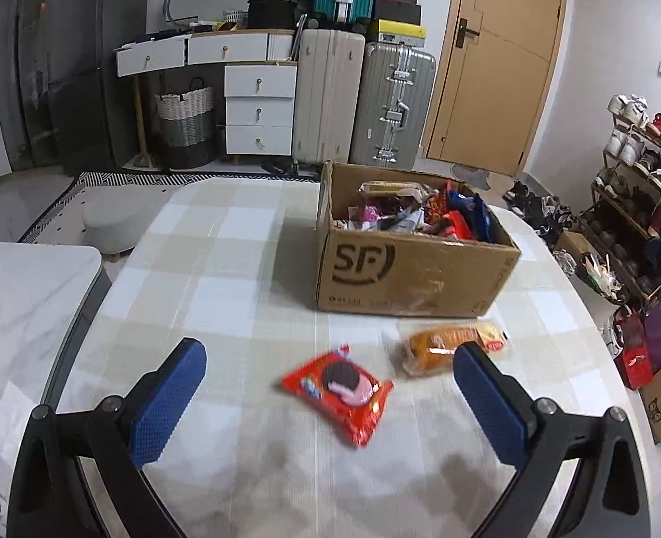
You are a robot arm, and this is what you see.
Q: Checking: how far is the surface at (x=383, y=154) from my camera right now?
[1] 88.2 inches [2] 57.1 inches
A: 2
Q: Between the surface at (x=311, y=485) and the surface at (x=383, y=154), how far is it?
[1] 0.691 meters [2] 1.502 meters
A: 2
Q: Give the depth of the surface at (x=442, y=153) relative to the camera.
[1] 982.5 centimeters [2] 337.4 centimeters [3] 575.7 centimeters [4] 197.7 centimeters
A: 4
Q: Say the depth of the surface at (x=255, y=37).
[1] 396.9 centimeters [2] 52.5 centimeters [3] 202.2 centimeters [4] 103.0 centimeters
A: 4
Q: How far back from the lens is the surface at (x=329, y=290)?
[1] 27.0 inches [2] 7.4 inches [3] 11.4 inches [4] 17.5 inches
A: 3
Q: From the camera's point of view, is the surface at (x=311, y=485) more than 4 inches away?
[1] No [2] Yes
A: 2
